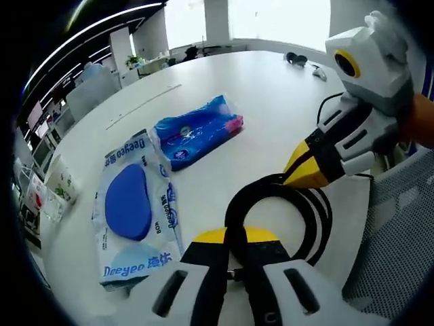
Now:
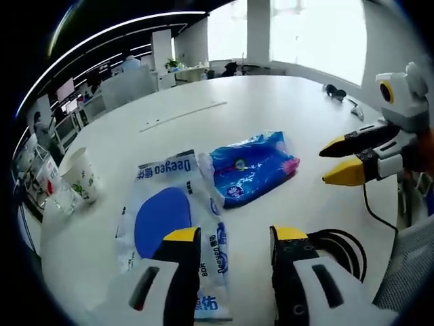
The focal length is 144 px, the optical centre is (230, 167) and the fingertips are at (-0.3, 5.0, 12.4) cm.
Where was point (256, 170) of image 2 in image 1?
[200, 132]
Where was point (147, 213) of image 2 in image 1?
[114, 191]
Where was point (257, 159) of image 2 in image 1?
[201, 123]
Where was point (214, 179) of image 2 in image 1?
[161, 147]
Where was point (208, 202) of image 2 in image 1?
[158, 168]
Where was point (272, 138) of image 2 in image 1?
[214, 103]
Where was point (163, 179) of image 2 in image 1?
[123, 160]
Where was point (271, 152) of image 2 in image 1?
[216, 115]
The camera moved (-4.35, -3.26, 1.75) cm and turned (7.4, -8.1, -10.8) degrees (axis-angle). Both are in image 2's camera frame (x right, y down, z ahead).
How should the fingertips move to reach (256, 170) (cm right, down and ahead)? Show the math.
In image 1: (200, 132)
Lens distortion: small
Corrected for the turn = (200, 132) rotated by (-7.4, 8.1, 10.8) degrees = (226, 149)
Disparity in x = 226 − 256 = -30 px
Pixels from centre = 226 − 230 = -4 px
Depth = (focal length × move right − pixels from centre × move ahead) ÷ disparity = (144 × (-4.35) − (-4) × 1.75) ÷ (-30) = (-626.4 − (-7)) ÷ (-30) = -619.4 ÷ (-30) = 20.6 cm
Right of the camera = (x − centre x) × depth ÷ focal length = (256 − 230) × 20.6 ÷ 144 = 3.7 cm
Down from the camera = (y − centre y) × depth ÷ focal length = (170 − 167) × 20.6 ÷ 144 = 0.4 cm
Offset = (right, down, depth) − fingertips = (3.7, 0.4, 20.6) − (-0.3, 5.0, 12.4) = (4.0, -4.6, 8.2) cm
Would the fingertips close on that exact spot? no
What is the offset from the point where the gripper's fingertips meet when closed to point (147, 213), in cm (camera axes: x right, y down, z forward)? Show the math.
In image 1: (114, 191)
Lens distortion: too large to triangulate
Depth ≈ 14.8 cm
Right of the camera ≈ -10.2 cm
Down from the camera ≈ 5.6 cm
Offset = (right, down, depth) − fingertips = (-10.2, 5.6, 14.8) − (-0.3, 5.0, 12.4) = (-9.9, 0.6, 2.4) cm
Would the fingertips close on that exact spot? no
